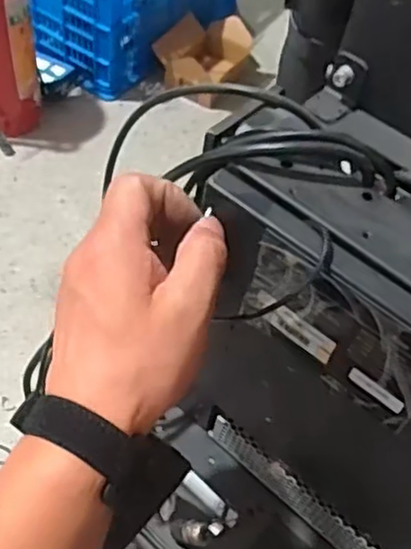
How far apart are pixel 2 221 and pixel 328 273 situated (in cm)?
96.3

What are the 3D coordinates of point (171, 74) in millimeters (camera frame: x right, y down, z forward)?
(-74, -406, 1408)

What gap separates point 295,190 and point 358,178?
0.03 m

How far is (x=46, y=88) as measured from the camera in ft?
4.51

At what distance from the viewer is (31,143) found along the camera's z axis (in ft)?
4.20

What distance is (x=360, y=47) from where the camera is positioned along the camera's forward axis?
1.216 feet

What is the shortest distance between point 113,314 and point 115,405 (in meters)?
0.04

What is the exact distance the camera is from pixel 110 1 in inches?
49.42

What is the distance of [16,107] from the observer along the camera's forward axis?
49.83 inches

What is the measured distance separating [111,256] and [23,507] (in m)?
0.12

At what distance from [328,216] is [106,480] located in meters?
0.16

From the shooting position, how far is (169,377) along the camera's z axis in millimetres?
300

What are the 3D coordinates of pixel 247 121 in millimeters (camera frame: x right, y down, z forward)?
(22, -85, 390)

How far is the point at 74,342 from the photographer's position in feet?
1.01

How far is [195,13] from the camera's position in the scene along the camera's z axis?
1.49 m

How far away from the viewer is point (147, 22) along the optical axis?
1.38 meters

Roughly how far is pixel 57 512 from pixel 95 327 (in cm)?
8.4

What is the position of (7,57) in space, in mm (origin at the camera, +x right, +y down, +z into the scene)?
(-353, -384, 1191)
